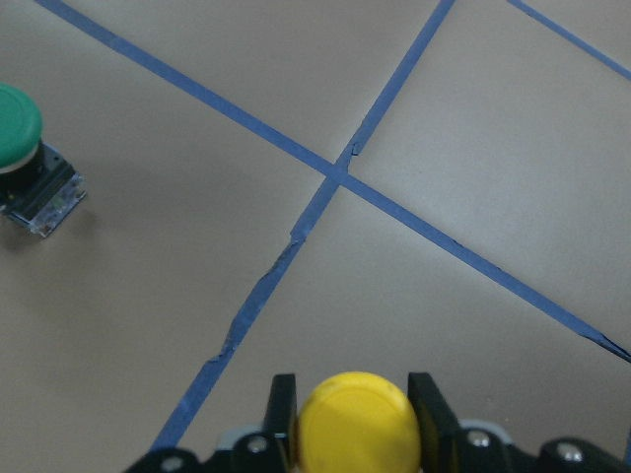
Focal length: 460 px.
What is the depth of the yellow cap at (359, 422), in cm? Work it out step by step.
Actual size ≈ 3.5 cm
Edge pixels: (298, 422), (417, 422)
Size in the image = 417 - 298 = 119 px
Distance = focal length * actual size / size in the image = 460 * 3.5 / 119 = 13.5 cm
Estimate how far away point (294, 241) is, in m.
0.27
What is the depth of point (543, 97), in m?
0.36
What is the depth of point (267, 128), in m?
0.29
